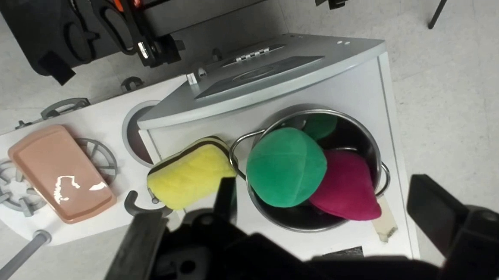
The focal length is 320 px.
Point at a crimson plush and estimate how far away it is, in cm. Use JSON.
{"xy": [349, 185], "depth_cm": 26.7}
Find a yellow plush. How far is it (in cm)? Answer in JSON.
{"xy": [192, 174], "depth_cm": 28.3}
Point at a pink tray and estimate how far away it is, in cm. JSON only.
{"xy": [62, 174], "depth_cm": 70.0}
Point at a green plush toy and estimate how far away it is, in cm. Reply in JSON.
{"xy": [287, 167], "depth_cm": 23.5}
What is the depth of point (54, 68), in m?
0.412
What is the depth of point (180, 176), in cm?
28.5
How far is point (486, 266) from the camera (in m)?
0.086
